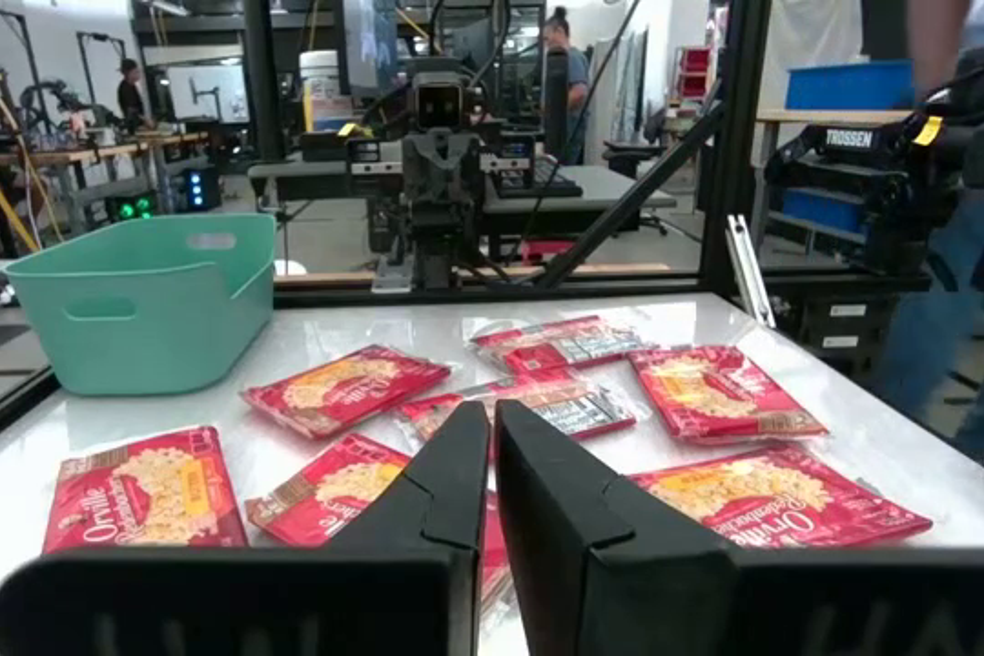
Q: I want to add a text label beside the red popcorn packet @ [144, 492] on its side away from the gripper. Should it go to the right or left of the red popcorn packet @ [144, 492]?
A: left
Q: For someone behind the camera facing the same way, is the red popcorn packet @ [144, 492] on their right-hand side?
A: no
